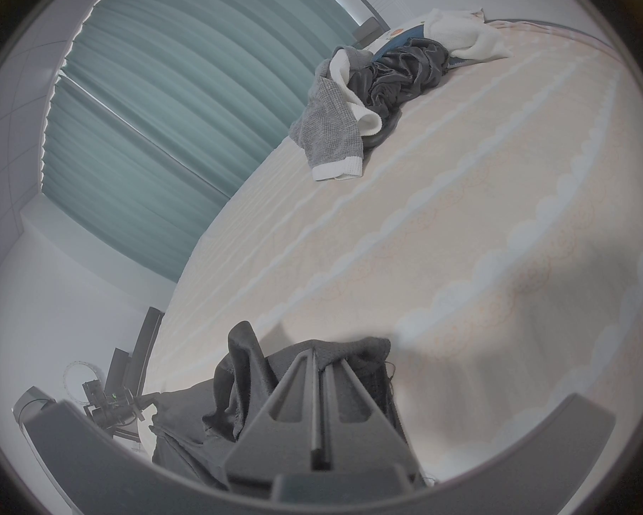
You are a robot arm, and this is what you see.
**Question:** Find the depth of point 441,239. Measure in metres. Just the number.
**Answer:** 0.11

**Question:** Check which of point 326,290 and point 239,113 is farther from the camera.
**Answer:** point 239,113

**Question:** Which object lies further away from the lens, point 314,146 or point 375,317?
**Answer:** point 314,146

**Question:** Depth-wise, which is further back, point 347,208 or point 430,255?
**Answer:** point 347,208

